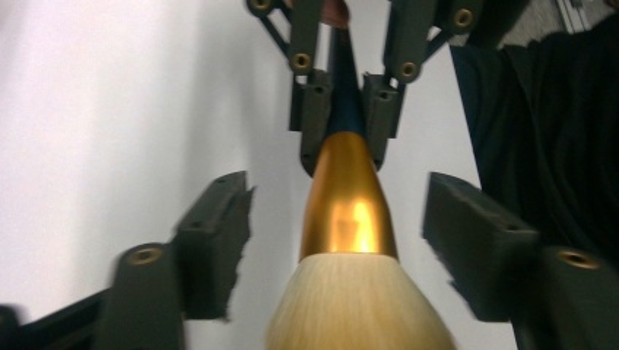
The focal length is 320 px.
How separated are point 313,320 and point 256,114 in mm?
163

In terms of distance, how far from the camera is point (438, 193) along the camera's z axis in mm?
91

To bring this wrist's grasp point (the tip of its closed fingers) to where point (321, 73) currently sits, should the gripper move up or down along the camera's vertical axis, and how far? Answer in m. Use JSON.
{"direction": "up", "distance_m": 0.041}

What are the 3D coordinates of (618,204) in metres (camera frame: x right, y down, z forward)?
(0.230, 0.023, 0.233)

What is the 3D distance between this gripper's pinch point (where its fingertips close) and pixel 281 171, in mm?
88

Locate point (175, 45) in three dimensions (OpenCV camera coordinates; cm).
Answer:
(-9.1, -8.8, 21.7)

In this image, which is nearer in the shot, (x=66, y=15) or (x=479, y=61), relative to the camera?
(x=66, y=15)

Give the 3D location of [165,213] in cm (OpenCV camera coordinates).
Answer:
(-8.4, 2.3, 18.6)

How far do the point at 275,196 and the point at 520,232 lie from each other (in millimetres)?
141

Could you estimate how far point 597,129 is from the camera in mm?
247

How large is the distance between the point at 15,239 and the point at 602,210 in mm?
396

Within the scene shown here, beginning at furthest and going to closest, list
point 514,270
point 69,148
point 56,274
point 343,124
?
point 69,148
point 56,274
point 343,124
point 514,270

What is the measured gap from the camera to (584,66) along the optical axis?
0.27 m

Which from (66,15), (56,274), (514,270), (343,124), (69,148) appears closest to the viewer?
(514,270)

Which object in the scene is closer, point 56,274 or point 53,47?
point 56,274

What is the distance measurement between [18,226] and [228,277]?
181 millimetres

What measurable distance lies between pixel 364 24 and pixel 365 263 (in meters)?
0.20

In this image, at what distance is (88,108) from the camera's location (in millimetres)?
202

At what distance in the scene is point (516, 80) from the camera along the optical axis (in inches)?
11.70

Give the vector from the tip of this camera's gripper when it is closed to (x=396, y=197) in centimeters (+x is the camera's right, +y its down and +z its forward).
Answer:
(4.3, 0.8, 8.1)

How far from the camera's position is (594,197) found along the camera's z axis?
0.795 ft

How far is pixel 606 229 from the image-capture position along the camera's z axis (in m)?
0.24

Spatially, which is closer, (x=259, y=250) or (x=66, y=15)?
(x=259, y=250)

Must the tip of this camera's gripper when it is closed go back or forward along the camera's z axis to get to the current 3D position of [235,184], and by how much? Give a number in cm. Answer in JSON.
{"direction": "back", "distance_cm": 2.4}

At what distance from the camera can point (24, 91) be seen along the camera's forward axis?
0.20 m

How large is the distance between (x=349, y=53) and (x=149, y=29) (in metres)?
0.17

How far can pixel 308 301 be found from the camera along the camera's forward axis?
0.07 m
